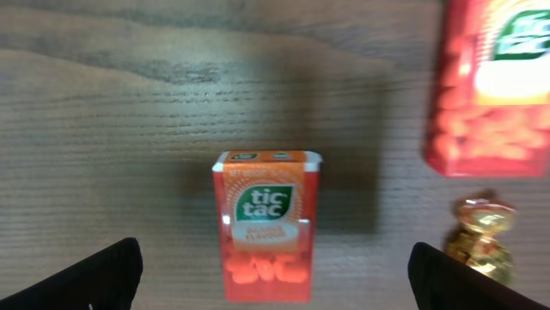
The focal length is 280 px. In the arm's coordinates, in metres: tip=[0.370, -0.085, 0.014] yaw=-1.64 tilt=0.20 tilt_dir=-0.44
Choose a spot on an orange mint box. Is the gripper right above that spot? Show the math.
Orange mint box: pixel (267, 226)
Going straight down, the gripper lands at: (269, 242)
Offset right in the image ≈ 0.000 m
Offset up in the image ≈ 0.007 m
Image right, in the arm's axes = (cos(yaw), sin(yaw)) = (cos(-1.64), sin(-1.64)) = (-0.069, -0.998)
Image up, in the arm's axes = (-sin(yaw), cos(yaw)) = (0.998, -0.069)
Move = offset right * image right + offset up * image up = 0.000 * (-0.069, -0.998) + 0.007 * (0.998, -0.069) = (0.007, 0.000) m
New position = tip + move = (0.370, -0.085) + (0.007, 0.000) = (0.377, -0.085) m
Distance to move = sqrt(0.007^2 + 0.000^2) = 0.007 m
Lined up (within 0.02 m)? 0.007 < 0.02, so yes
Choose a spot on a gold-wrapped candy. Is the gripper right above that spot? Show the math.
Gold-wrapped candy: pixel (485, 245)
Going straight down, the gripper lands at: (269, 242)
Offset right in the image ≈ 0.091 m
Offset up in the image ≈ -0.008 m
Image right, in the arm's axes = (cos(yaw), sin(yaw)) = (cos(-1.64), sin(-1.64)) = (-0.069, -0.998)
Image up, in the arm's axes = (-sin(yaw), cos(yaw)) = (0.998, -0.069)
Move = offset right * image right + offset up * image up = 0.091 * (-0.069, -0.998) + (-0.008) * (0.998, -0.069) = (-0.014, -0.090) m
New position = tip + move = (0.370, -0.085) + (-0.014, -0.090) = (0.356, -0.175) m
Distance to move = sqrt((-0.014)^2 + (-0.090)^2) = 0.091 m
Lined up (within 0.02 m)? 0.091 >= 0.02, so no
